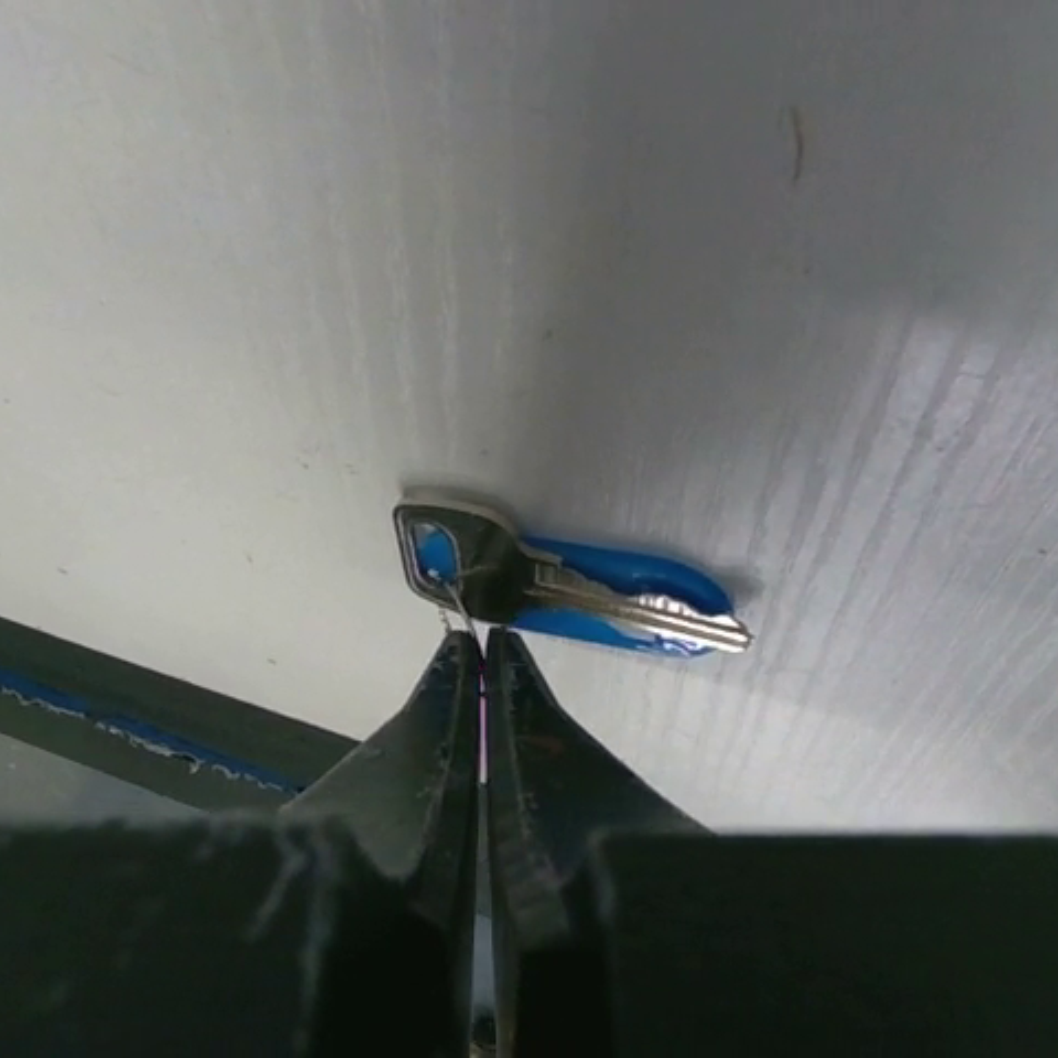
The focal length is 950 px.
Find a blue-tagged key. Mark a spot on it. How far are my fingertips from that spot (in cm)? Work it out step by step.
Where the fingertips would meet: pixel (485, 651), depth ≈ 14.9 cm
Blue-tagged key: pixel (631, 600), depth ≈ 13.8 cm
Ahead = object depth − fingertip depth = 13.8 − 14.9 = -1.1 cm
Right of the fingertips ≈ 2.1 cm
Down from the fingertips ≈ -0.9 cm
Straight-line distance = √(ahead² + right² + down²) = √((-1.1)² + 2.1² + (-0.9)²) = 2.5 cm
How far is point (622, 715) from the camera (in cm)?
17.0
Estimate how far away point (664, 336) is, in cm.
10.1
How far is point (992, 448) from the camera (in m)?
0.10
